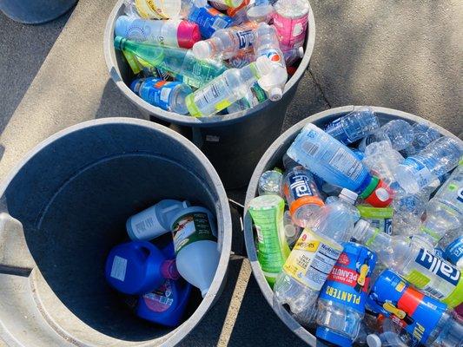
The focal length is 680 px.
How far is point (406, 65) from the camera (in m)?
2.315
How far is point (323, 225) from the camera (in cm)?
158.9
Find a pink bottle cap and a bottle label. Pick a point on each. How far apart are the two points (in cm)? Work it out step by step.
Pink bottle cap: pixel (188, 34), depth ≈ 176.6 cm
Bottle label: pixel (350, 278), depth ≈ 151.4 cm
Gap in the image plane ≈ 70.7 cm
Depth gap = 176.6 − 151.4 = 25.2 cm
Distance = √(gap in the image plane² + depth gap²) = √(70.7² + 25.2²) = 75.1 cm
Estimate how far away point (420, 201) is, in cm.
169.0
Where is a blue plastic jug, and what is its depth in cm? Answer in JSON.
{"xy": [138, 268], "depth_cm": 184.1}
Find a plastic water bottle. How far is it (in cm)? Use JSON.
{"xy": [315, 257], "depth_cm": 150.6}
